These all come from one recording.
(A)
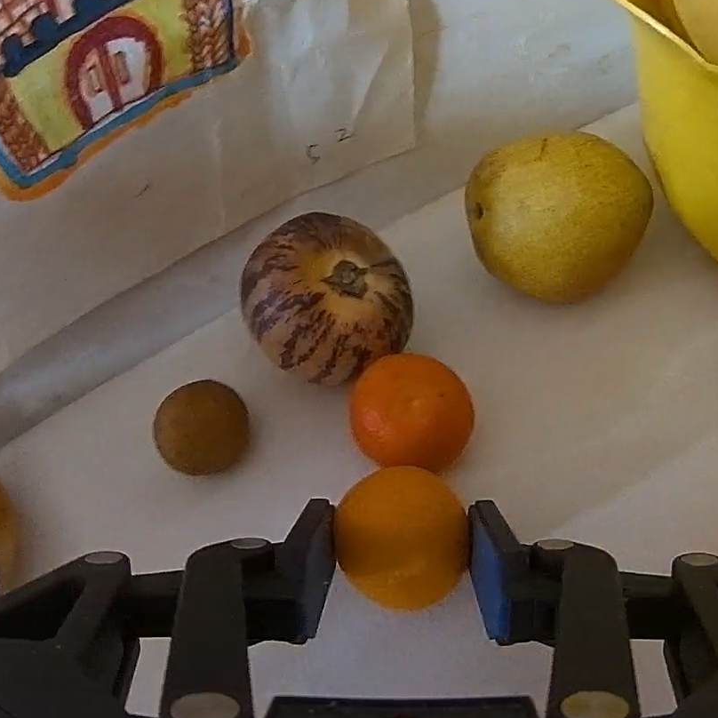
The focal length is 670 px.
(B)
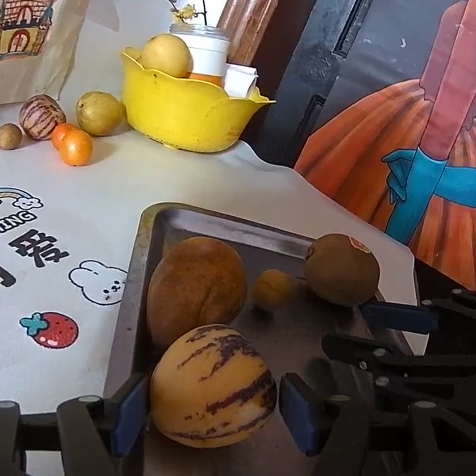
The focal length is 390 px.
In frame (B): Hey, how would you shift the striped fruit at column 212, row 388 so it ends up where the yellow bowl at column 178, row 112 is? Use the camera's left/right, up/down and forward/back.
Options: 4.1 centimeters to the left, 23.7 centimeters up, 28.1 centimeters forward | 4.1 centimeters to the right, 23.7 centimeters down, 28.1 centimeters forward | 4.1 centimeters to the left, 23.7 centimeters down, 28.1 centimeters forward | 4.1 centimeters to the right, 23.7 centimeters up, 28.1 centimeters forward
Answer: 4.1 centimeters to the left, 23.7 centimeters up, 28.1 centimeters forward
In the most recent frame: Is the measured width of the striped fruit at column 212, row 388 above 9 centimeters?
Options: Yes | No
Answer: No
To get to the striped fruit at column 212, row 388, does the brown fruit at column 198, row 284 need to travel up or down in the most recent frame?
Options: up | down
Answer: down
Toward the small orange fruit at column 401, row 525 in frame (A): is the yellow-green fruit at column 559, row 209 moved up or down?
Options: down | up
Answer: down
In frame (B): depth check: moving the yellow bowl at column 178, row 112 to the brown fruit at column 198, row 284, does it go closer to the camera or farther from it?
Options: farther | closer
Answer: closer
